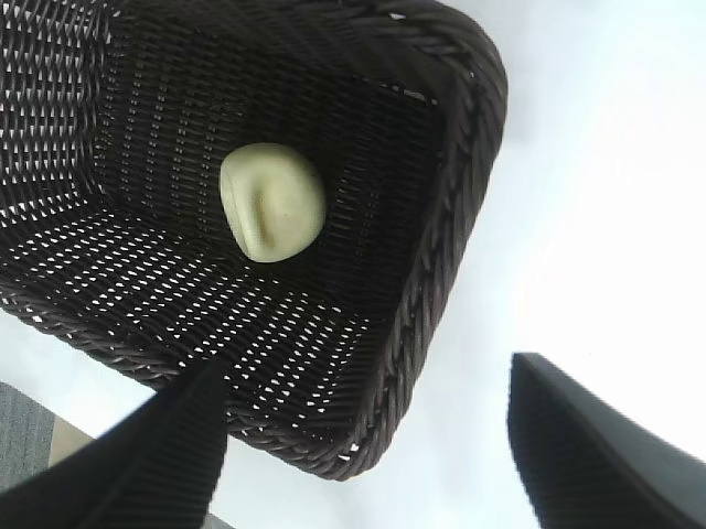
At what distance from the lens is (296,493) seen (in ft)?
1.169

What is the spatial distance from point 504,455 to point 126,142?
0.294 meters

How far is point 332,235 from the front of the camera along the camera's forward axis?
12.72 inches

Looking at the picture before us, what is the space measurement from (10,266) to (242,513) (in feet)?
0.678

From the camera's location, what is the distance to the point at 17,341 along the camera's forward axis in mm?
427

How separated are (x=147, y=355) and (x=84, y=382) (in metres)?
0.176

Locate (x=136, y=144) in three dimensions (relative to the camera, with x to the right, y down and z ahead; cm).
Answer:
(-13.9, -6.8, 35.8)

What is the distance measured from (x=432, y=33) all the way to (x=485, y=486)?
247 millimetres

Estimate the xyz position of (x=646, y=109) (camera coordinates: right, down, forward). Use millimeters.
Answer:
(136, -67, 267)

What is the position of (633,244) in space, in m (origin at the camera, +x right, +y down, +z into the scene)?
(0.134, -0.004, 0.276)

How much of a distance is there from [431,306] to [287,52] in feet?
0.573

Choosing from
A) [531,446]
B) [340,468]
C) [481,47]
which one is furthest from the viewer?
[340,468]

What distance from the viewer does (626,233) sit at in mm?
276

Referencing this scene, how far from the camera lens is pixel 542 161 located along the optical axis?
0.285 metres

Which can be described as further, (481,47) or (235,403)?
(235,403)

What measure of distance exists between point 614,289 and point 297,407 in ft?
0.541

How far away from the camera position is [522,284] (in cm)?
29.5

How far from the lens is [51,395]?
423 mm

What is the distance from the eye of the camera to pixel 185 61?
337 mm

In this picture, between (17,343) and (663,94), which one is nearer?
(663,94)

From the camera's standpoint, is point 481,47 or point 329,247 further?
point 329,247

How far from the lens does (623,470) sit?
76 mm

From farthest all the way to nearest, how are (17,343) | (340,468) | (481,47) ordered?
(17,343)
(340,468)
(481,47)
